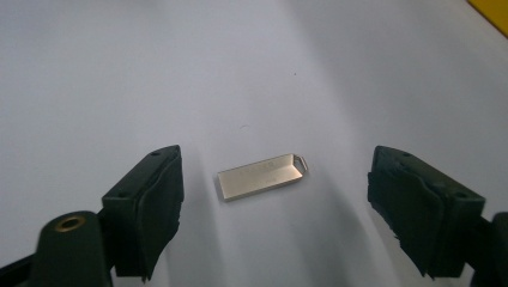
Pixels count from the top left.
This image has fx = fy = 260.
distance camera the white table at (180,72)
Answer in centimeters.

About 14.2 cm.

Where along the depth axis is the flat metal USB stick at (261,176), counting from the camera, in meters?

It's roughly 0.114 m from the lens.

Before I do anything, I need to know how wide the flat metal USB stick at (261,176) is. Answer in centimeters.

1.2 cm

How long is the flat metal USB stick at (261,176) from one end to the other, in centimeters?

4.0 cm.

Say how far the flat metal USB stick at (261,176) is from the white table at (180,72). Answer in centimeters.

The distance is about 7.4 cm.

